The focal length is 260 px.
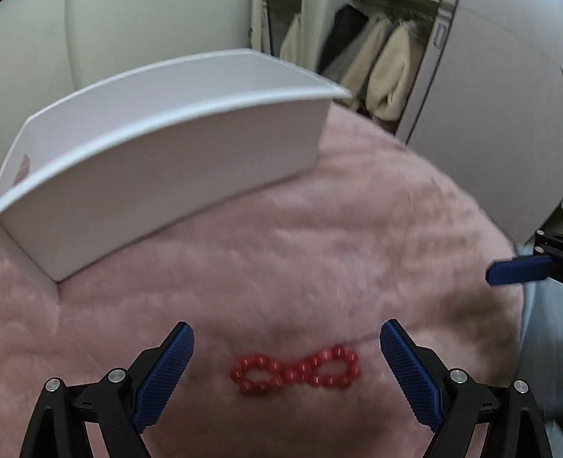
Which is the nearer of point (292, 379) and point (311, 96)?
point (292, 379)

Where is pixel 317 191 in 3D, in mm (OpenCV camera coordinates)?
(34, -36, 242)

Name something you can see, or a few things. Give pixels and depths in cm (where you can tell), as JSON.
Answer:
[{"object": "white box", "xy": [158, 169], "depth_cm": 15.2}, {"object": "red bead bracelet", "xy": [296, 369]}]

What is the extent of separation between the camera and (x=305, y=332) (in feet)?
0.515

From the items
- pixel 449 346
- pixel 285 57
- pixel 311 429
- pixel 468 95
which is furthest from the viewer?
pixel 285 57

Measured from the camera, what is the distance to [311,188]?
0.803 feet

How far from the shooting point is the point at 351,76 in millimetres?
1322

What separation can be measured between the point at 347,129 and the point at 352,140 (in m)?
0.025

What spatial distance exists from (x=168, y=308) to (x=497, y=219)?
1.556 metres

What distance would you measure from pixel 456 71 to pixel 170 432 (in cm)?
151.4

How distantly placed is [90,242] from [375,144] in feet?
1.064

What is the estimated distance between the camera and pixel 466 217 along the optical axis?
0.763 ft

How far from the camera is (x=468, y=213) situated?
238 mm

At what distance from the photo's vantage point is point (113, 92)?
0.205 meters

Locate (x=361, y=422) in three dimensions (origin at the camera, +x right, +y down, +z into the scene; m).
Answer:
(0.051, 0.120, 0.120)

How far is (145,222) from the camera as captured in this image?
179mm

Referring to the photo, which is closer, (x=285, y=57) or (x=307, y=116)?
(x=307, y=116)

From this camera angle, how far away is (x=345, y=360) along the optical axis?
0.147 meters
